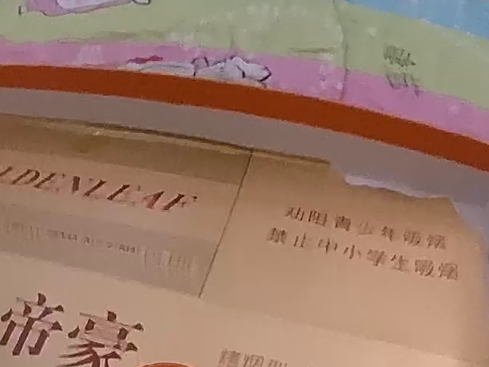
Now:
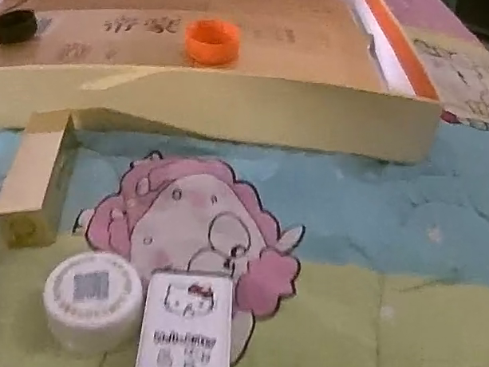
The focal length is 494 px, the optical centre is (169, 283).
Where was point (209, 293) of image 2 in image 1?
out of view
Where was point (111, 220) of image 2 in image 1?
out of view
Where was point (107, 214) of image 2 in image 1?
out of view
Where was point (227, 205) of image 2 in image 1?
out of view
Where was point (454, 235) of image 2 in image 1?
out of view
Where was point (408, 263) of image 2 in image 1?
out of view
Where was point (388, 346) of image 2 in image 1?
out of view
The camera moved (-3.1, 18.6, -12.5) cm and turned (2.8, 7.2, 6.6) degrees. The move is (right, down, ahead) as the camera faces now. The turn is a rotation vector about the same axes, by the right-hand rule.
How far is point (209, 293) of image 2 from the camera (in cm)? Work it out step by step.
Match in image 1: out of view, so can't triangulate
Depth by eye ≈ 14.1 cm
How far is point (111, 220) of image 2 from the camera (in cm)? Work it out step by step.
Match in image 1: out of view, so can't triangulate
Depth by eye ≈ 17.4 cm
